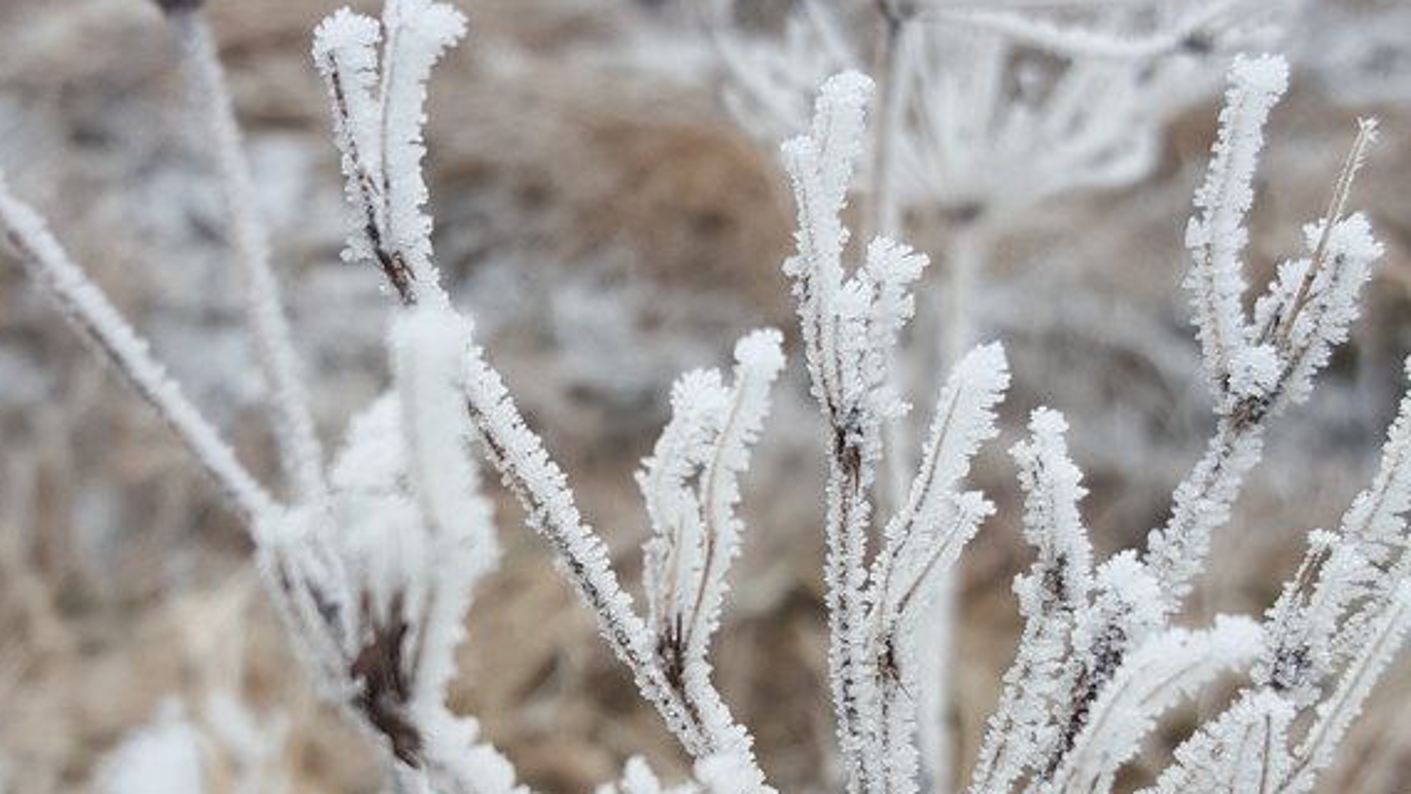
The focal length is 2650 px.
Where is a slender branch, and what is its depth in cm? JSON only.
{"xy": [251, 259], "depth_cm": 24.3}
